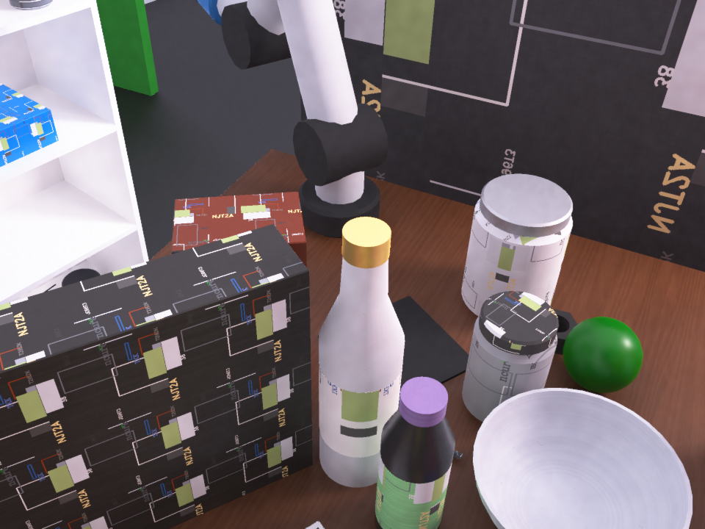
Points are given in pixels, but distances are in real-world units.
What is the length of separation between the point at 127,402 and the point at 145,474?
76 millimetres

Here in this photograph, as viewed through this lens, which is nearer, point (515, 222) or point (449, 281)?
point (515, 222)

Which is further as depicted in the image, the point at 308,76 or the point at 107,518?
the point at 308,76

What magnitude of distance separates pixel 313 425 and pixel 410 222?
304 mm

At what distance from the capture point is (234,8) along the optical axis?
2.585 feet

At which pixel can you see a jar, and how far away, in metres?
(517, 239), 0.642 metres

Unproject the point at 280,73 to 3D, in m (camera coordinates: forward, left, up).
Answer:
(2.544, 0.253, 0.665)

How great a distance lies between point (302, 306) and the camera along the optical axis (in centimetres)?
47.0

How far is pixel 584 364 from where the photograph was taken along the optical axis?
2.029ft

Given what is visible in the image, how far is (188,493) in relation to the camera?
52.7 centimetres

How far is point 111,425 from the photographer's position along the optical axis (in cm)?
44.8

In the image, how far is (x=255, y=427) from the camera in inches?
20.48

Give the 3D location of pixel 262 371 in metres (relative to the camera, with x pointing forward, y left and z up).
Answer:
(0.488, 0.060, -0.072)

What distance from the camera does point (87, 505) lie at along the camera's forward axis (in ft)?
1.577

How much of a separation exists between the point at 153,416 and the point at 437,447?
0.182 meters

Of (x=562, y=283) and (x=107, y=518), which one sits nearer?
(x=107, y=518)

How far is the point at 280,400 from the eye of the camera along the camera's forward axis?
1.694 feet

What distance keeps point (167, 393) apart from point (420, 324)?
12.27 inches
